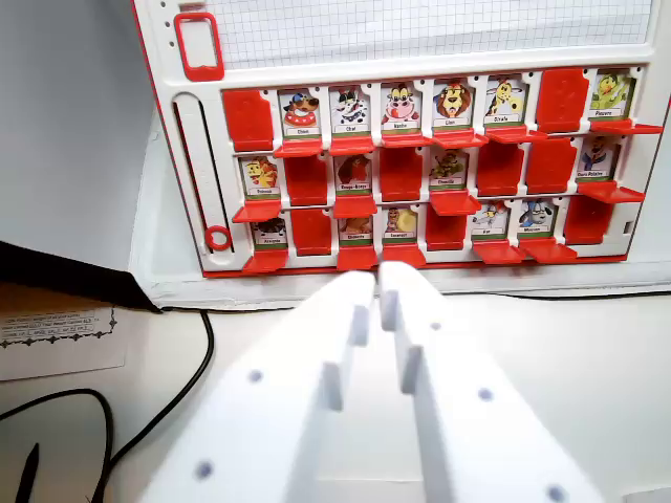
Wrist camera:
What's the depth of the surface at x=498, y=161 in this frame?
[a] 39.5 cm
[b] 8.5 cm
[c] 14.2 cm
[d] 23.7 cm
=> d
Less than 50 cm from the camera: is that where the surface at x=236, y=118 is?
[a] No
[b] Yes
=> b
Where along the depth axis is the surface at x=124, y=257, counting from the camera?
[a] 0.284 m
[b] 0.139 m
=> a
